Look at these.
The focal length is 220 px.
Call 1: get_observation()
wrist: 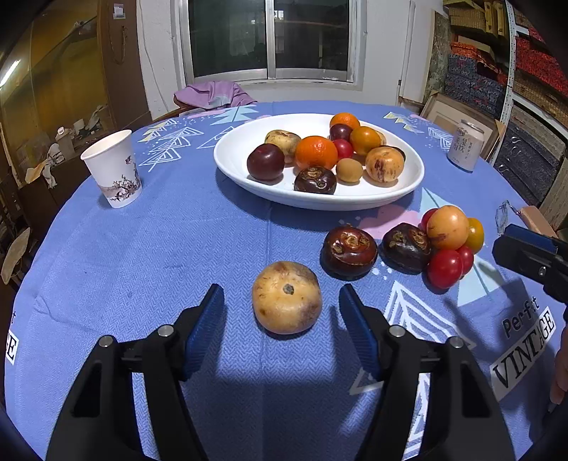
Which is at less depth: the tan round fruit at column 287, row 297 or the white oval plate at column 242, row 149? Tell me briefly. The tan round fruit, I think.
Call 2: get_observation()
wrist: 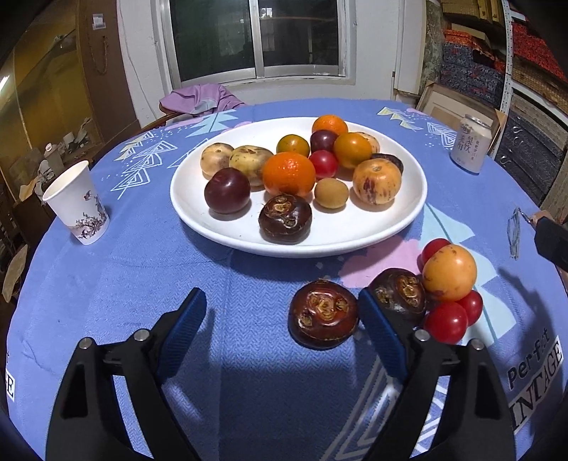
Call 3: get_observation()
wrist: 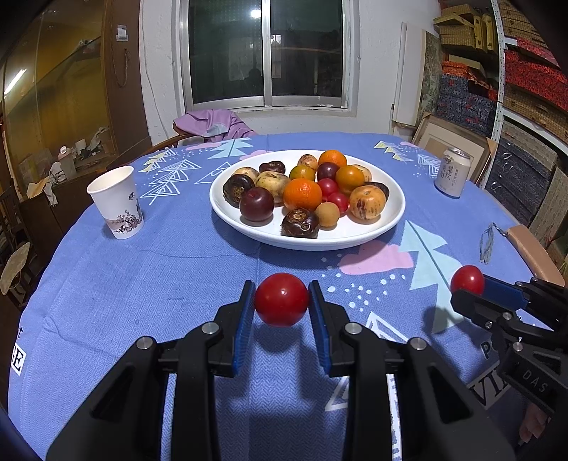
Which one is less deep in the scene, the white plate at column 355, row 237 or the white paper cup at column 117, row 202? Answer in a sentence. It's the white plate.
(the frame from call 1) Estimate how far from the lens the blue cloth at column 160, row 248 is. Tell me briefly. About 7 in from the camera.
